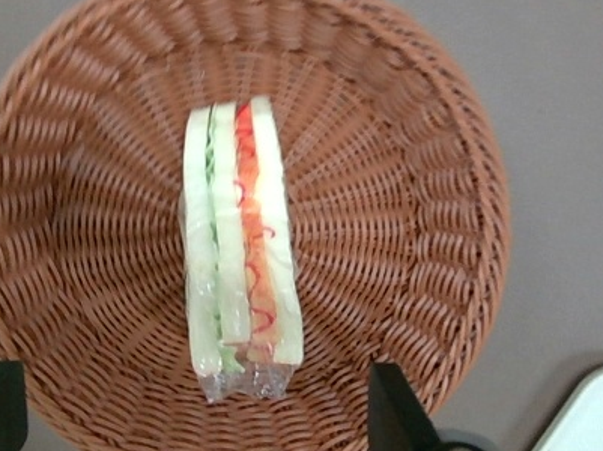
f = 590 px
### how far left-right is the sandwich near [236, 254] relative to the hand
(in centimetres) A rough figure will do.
I need to move sideways to line up with the sandwich near [236, 254], and the move is 1 cm to the right.

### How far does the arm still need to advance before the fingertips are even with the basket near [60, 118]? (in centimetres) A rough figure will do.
Along the tool axis, the basket near [60, 118] sits beyond the tool tip by 18 cm.

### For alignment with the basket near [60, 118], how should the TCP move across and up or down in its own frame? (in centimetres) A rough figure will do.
The gripper is lined up with the basket near [60, 118] once it moves 9 cm to the left and 6 cm up.

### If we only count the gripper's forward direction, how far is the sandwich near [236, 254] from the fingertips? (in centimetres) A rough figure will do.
Depth-wise, along the approach, the sandwich near [236, 254] lies in front of the fingers by 10 cm.

